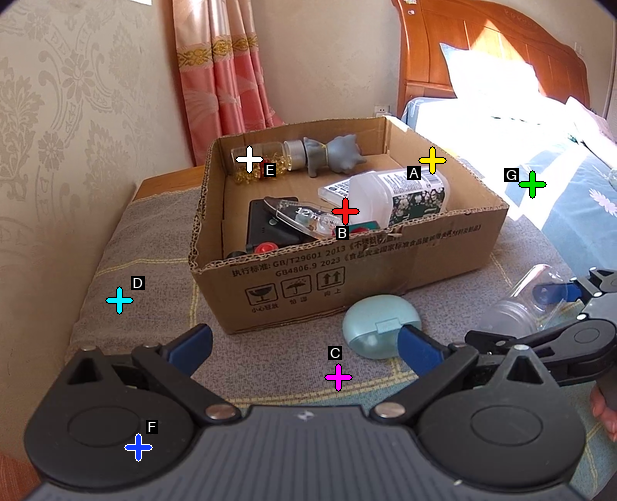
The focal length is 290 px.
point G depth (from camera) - 57.8 centimetres.
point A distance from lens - 29.3 centimetres.
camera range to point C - 19.0 centimetres.
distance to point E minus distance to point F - 29.0 centimetres.
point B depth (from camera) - 29.3 centimetres.
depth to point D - 23.5 centimetres.
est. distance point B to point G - 66.0 centimetres.
